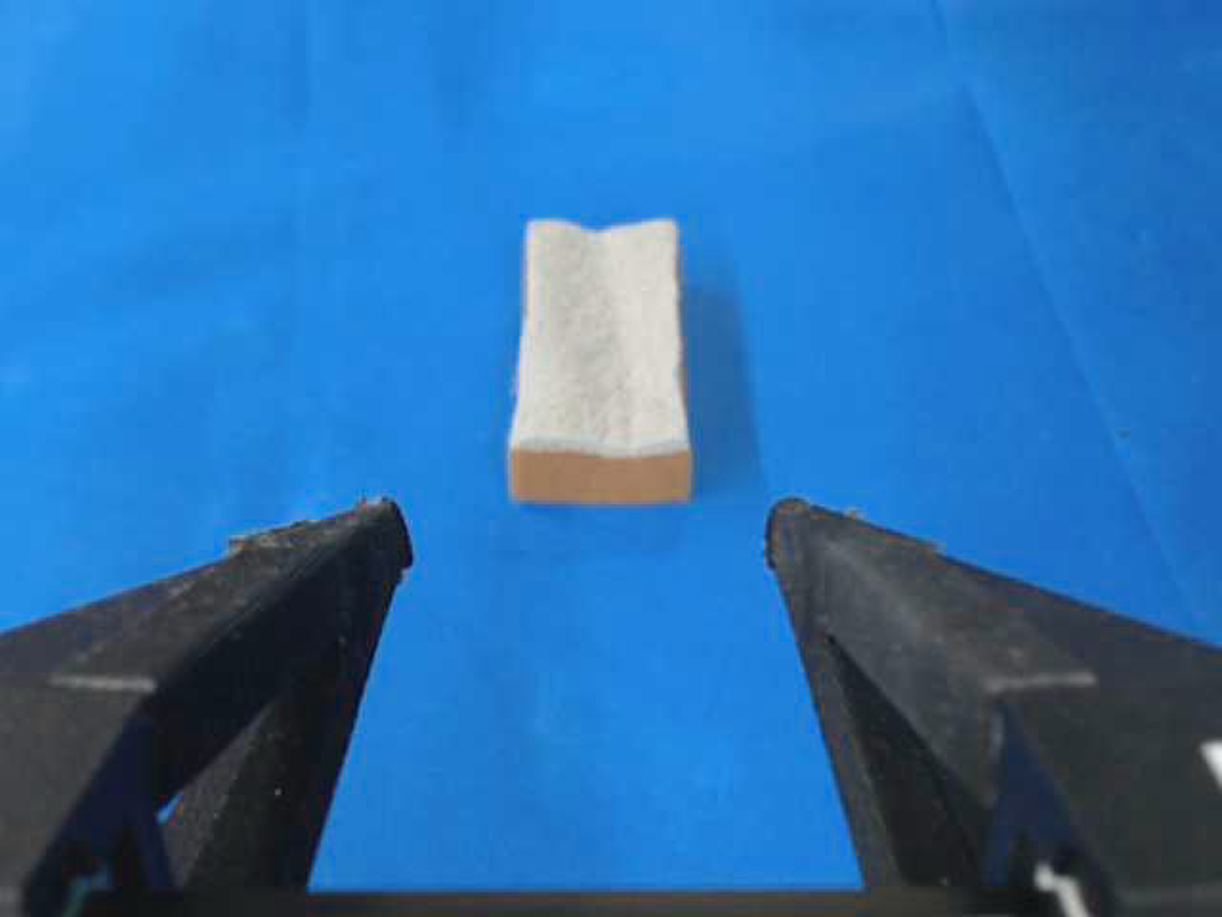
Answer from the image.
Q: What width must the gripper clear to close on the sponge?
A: 5.3 centimeters
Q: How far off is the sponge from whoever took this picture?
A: 40.7 centimeters
